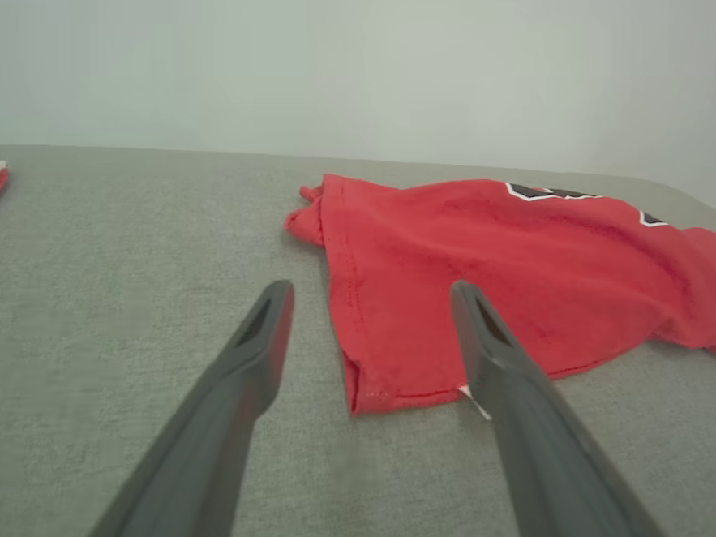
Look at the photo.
<question>How far back from the lens is pixel <353, 448> (cm)?</question>
<answer>17 centimeters</answer>
<question>Estimate the distance from the camera to pixel <105, 387>. (in cm)</question>
<answer>18 centimeters</answer>
<question>How far back from the lens is pixel <323, 88> (cm)?</question>
<answer>59 centimeters</answer>
<question>Tell me the distance from the viewpoint to pixel <78, 25>. (in cm)</question>
<answer>48 centimeters</answer>
<question>Taking depth into account, what's the distance between pixel <694, 189> and pixel <353, 448> (cm)?</question>
<answer>111 centimeters</answer>
<question>how far away is pixel <446, 457> from pixel <105, 387>
(in cm)</question>
<answer>16 centimeters</answer>
<question>What distance separates pixel <694, 189> from the camera (cm)?</question>
<answer>90 centimeters</answer>
